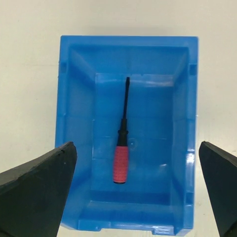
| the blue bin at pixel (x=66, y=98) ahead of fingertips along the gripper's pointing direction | 8 centimetres |
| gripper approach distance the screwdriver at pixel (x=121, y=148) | 9 centimetres |
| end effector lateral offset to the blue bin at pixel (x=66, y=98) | left 8 centimetres |
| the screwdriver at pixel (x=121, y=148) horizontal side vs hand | left |
